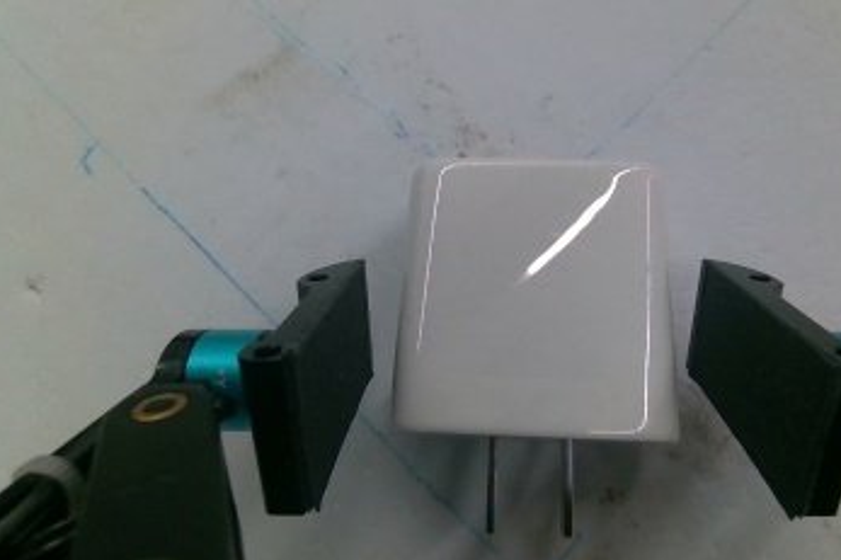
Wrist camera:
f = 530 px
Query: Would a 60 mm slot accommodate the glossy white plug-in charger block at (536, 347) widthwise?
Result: Yes
